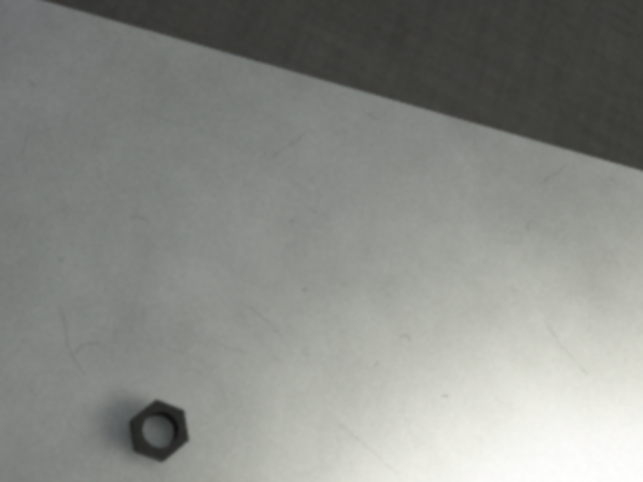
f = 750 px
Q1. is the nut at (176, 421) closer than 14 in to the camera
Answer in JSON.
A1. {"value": true}

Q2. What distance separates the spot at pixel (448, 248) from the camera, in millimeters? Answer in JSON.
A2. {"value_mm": 230}

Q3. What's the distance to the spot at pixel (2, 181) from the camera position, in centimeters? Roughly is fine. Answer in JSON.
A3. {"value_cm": 19}

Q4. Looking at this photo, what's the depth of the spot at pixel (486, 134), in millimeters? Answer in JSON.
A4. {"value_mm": 251}

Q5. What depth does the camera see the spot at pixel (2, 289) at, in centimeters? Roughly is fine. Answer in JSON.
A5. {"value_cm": 18}

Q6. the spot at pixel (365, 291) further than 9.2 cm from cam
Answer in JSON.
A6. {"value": true}

